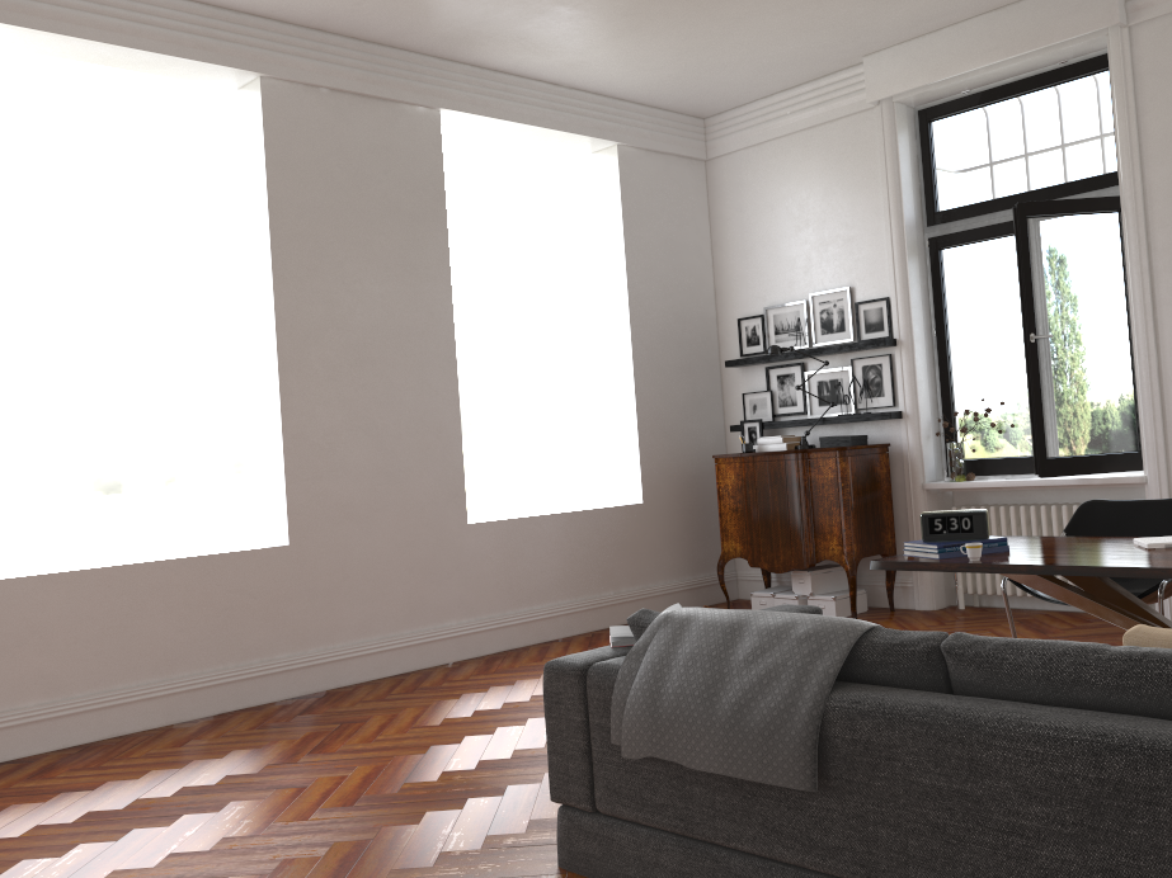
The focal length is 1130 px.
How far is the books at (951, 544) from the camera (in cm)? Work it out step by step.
Edge pixels: (904, 548), (1008, 544)
Real size ≈ 44.2 cm
Size in the image = √((1008 - 904)² + (548 - 544)²) = 104 px
Distance = focal length × real size / size in the image = 1130 × 44.2 / 104 = 480.2 cm
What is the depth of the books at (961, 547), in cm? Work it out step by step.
Edge pixels: (904, 549), (1008, 544)
Real size ≈ 44.2 cm
Size in the image = √((1008 - 904)² + (549 - 544)²) = 104 px
Distance = focal length × real size / size in the image = 1130 × 44.2 / 104 = 480.2 cm
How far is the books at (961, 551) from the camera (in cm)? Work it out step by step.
Edge pixels: (904, 551), (1008, 547)
Real size ≈ 44.2 cm
Size in the image = √((1008 - 904)² + (551 - 547)²) = 104 px
Distance = focal length × real size / size in the image = 1130 × 44.2 / 104 = 480.2 cm
